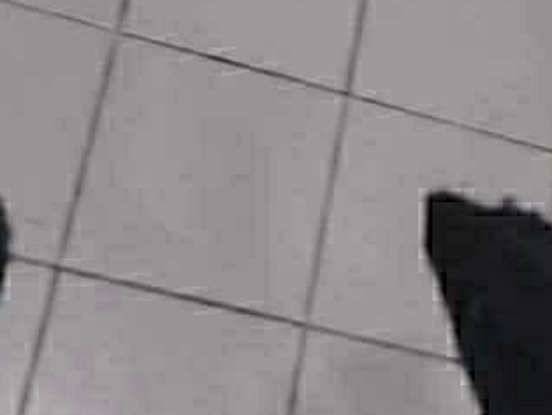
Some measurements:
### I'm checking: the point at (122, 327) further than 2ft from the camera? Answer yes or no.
Yes

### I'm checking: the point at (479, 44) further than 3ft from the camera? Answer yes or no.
Yes

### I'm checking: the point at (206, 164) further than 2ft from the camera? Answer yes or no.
Yes

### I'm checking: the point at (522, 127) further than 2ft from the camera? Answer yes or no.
Yes

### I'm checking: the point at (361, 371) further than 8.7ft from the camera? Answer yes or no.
No

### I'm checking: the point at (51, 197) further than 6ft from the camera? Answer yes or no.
No

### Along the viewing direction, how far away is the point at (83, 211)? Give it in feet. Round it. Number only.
4

